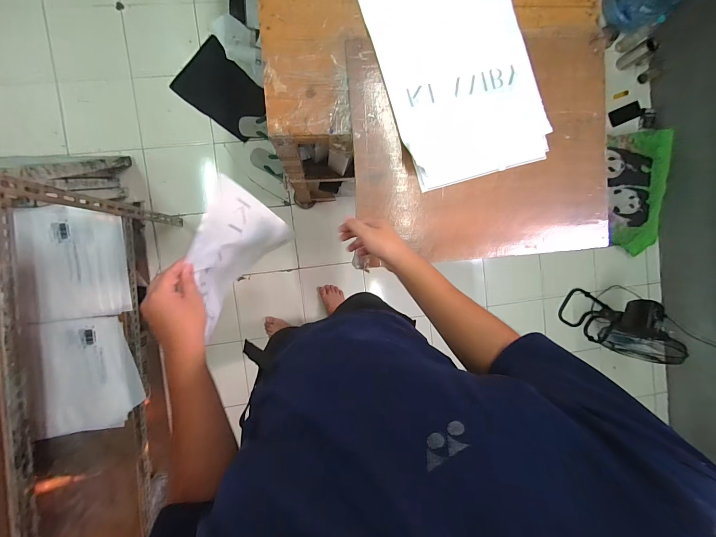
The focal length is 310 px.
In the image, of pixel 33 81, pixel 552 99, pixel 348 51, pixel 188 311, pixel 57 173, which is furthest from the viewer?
pixel 33 81

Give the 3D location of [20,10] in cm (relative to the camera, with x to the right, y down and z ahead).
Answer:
(-142.8, -109.2, 132.3)

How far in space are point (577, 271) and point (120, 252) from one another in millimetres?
2020

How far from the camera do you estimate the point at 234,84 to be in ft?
4.577

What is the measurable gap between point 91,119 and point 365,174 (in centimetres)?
147.3

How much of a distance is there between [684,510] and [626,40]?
2244mm

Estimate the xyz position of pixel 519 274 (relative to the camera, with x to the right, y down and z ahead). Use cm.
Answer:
(84.1, 3.4, 162.4)

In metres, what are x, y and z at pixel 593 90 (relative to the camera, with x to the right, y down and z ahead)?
(0.539, -0.407, 0.716)

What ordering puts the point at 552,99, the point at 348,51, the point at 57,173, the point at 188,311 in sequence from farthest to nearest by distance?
1. the point at 57,173
2. the point at 552,99
3. the point at 348,51
4. the point at 188,311

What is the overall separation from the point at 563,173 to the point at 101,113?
5.927ft

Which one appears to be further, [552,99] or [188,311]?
[552,99]

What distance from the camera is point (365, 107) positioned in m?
0.656

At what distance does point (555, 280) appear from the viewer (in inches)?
64.97

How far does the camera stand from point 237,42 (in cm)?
125.5

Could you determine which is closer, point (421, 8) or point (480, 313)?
point (480, 313)

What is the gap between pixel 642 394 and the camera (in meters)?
1.779

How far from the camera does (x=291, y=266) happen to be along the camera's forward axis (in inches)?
57.74

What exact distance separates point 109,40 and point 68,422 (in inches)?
60.94

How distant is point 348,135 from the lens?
66.5 centimetres

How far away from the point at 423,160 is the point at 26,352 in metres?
1.280

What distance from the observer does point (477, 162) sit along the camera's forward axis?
0.685 m

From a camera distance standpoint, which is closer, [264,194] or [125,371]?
[125,371]

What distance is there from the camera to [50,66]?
4.423 ft
